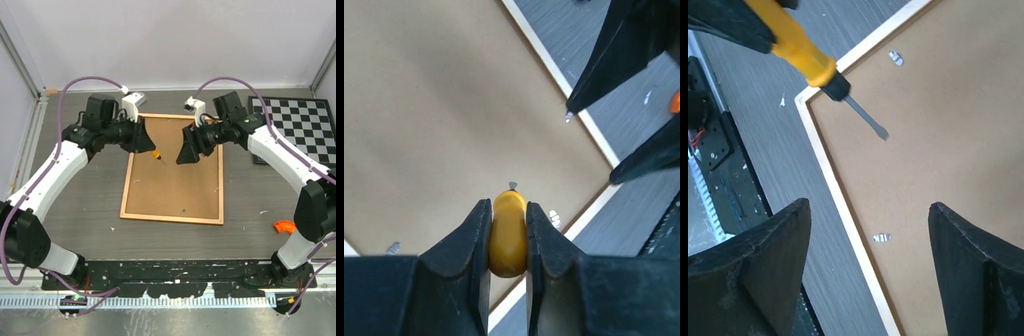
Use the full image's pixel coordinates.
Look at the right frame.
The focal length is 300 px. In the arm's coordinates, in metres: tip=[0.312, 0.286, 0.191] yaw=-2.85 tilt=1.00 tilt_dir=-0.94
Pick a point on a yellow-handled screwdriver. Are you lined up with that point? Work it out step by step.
Yellow-handled screwdriver: pixel (798, 50)
Going straight down, the gripper lands at: (950, 197)
Error right in the picture ~ -0.021 m
Error up in the picture ~ 0.073 m
Picture right, in the arm's axes = (cos(yaw), sin(yaw)) = (cos(-2.85), sin(-2.85)) = (-0.958, -0.287)
Picture up, in the arm's axes = (-sin(yaw), cos(yaw)) = (0.287, -0.958)
Move = error right * picture right + error up * picture up = -0.021 * (-0.958, -0.287) + 0.073 * (0.287, -0.958) = (0.041, -0.064) m
New position = tip + move = (0.312, 0.286) + (0.041, -0.064) = (0.353, 0.222) m
Distance to move = sqrt(0.041**2 + (-0.064)**2) = 0.076 m
Lined up (within 0.02 m)? 0.076 >= 0.02, so no
